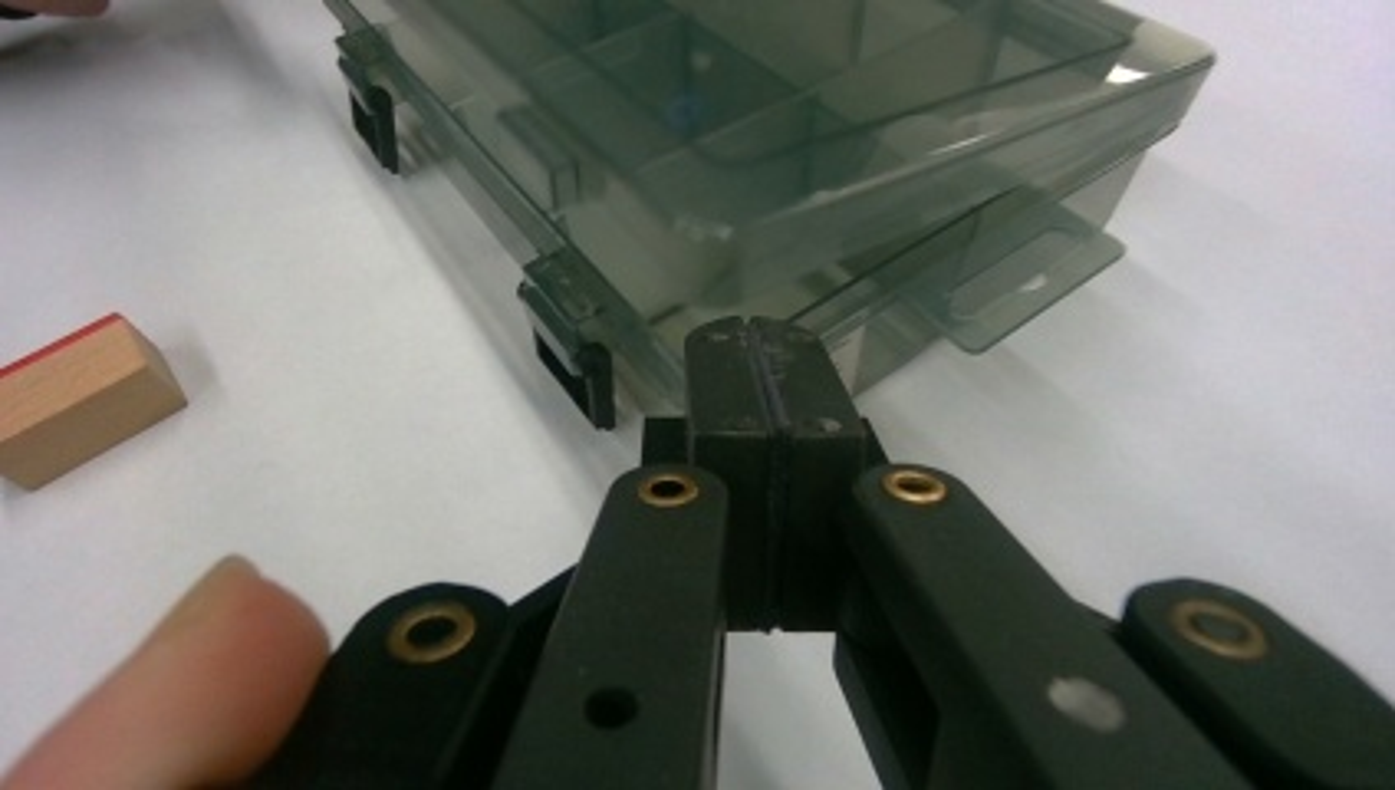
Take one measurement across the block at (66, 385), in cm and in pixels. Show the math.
True span ≈ 2.6 cm
Endpoints: (45, 349), (102, 449)
Apparent span = √((102 − 45)² + (449 − 349)²) = 115 px
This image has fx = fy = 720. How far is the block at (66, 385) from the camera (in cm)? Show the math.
Distance = focal length × true span / apparent span = 720 × 2.6 / 115 = 16.3 cm
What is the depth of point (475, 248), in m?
0.193
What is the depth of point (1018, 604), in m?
0.057
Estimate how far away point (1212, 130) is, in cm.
20.5
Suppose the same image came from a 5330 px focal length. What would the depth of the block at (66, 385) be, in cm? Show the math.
Distance = focal length × true span / apparent span = 5330 × 2.6 / 115 = 120.5 cm
